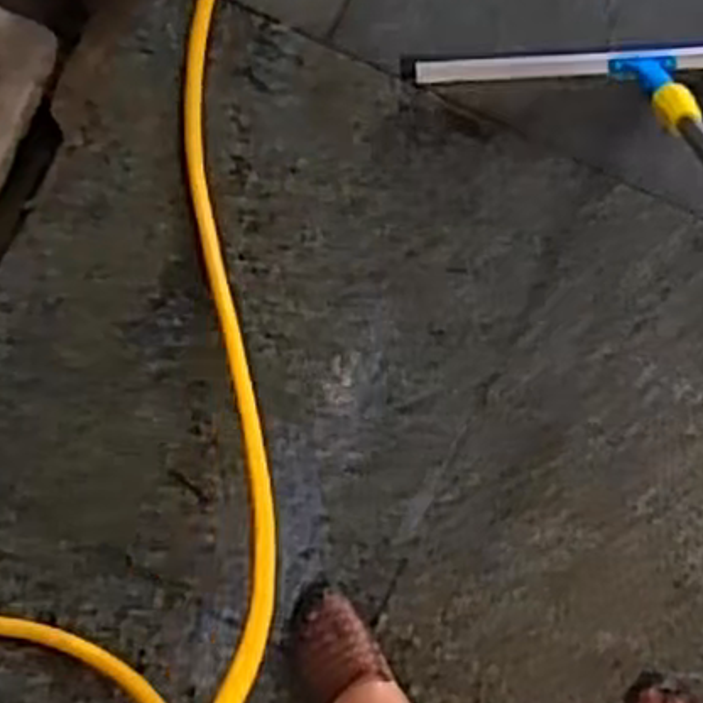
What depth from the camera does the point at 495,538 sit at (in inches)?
50.39

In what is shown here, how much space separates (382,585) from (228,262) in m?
0.377

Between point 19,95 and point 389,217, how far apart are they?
0.430m

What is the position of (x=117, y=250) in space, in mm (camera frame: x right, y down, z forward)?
(-254, -110, 1356)

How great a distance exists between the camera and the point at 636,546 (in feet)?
4.128

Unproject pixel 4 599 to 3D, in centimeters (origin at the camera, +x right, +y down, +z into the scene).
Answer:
(-37.0, 26.4, 134.5)

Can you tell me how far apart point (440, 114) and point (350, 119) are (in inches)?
3.81

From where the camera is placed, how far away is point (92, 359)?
134.4 centimetres

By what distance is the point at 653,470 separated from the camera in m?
1.263

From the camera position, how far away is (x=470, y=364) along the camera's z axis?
4.245 ft

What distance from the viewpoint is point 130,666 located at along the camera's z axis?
1301 mm

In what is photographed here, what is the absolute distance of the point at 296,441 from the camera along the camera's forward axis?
131.6 centimetres

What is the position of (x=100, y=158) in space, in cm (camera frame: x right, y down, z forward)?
(-27.6, -21.4, 137.3)

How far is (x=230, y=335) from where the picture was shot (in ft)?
4.071

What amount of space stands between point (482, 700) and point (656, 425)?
33.7 centimetres

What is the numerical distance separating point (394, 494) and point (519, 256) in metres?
0.282

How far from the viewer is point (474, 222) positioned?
1296 millimetres

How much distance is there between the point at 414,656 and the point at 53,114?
70.8 cm
